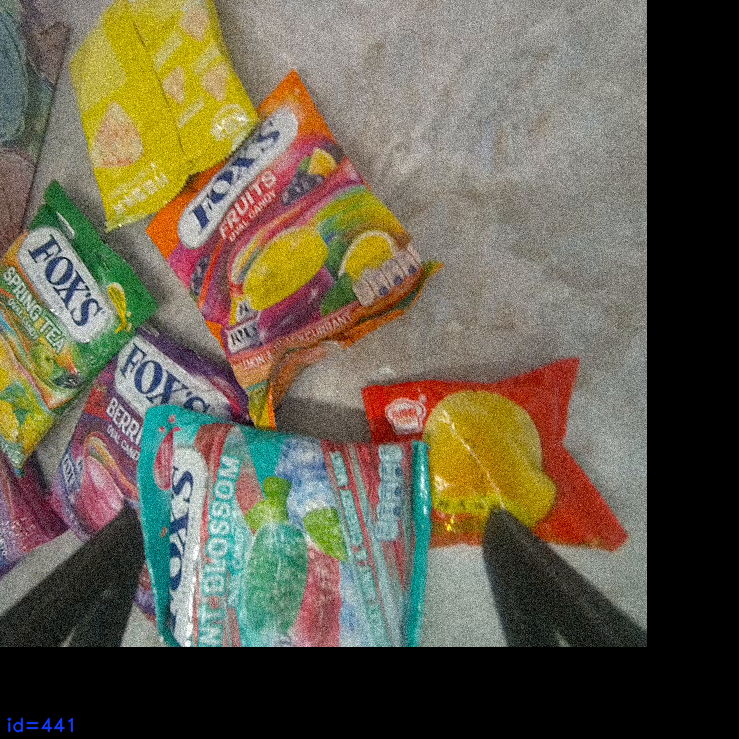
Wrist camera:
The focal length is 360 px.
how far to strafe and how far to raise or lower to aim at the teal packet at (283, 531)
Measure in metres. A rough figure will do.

Shift it 0.01 metres left and 0.07 metres down.

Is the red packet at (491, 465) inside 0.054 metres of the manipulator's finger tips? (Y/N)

N.

